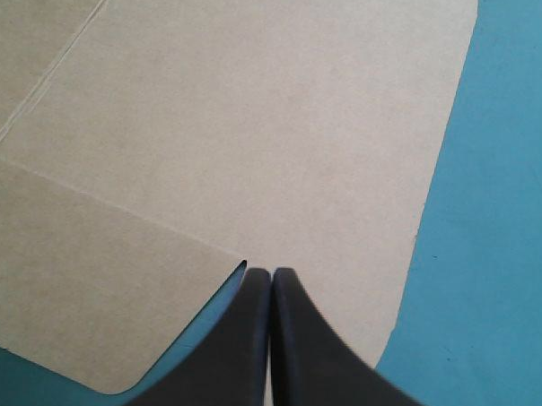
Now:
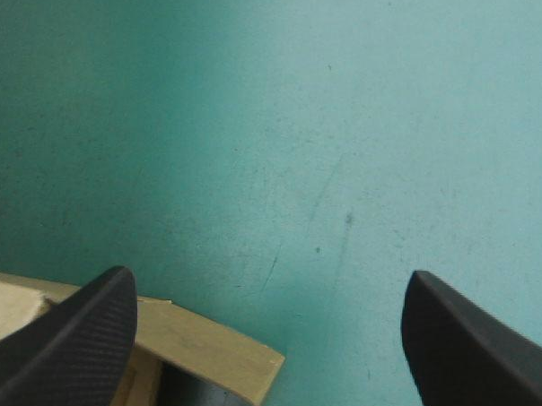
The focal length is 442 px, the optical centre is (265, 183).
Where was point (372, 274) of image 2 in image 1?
[399, 41]
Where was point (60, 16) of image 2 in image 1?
out of view
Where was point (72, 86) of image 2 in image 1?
out of view
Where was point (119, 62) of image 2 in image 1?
out of view
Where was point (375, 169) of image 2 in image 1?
out of view
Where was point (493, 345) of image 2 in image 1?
on the gripper
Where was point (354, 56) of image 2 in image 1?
out of view
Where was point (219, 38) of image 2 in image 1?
out of view
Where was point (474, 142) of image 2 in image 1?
out of view
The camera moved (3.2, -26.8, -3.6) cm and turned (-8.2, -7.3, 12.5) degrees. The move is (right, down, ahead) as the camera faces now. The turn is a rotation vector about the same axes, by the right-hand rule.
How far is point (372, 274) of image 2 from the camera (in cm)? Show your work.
Same point in image 1: (399, 41)
Lens distortion: small
With the camera's turn undone = (399, 41) rotated by (8.2, 7.3, -12.5) degrees = (428, -77)
Parallax in y = -77 − 274 = -351 px
Pixels from centre = -77 − 183 = -260 px
Depth = (focal length × move down − pixels from centre × move ahead) ÷ parallax = (442 × (-26.8) − (-260) × (-3.6)) ÷ (-351) = (-11845.6 − 936) ÷ (-351) = -12781.6 ÷ (-351) = 36.4 cm
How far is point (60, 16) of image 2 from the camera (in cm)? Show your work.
Same point in image 1: out of view, so can't triangulate
Depth by eye ≈ 45.0 cm
